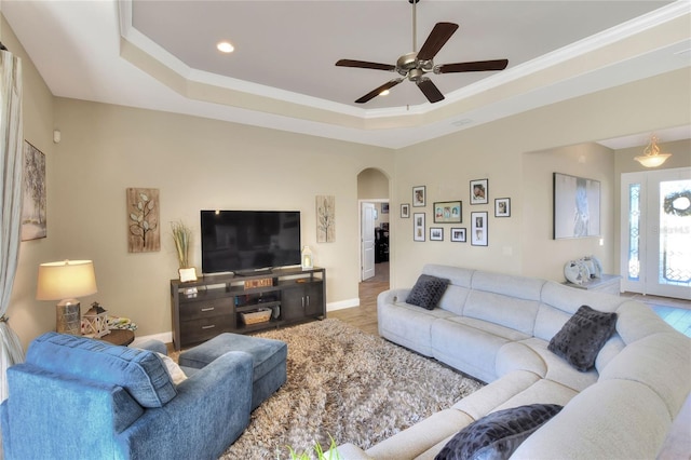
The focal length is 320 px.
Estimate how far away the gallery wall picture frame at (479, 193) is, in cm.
473.0
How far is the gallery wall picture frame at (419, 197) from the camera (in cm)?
568.6
